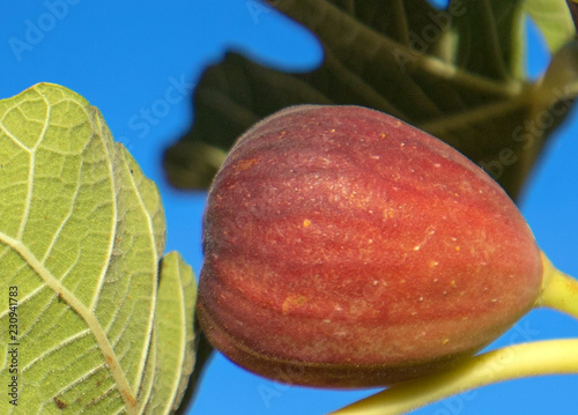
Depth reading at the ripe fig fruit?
14.2 centimetres
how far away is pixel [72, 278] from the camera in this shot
15.0 centimetres
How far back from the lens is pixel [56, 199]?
14.8 centimetres
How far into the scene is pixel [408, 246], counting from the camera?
14.3 centimetres
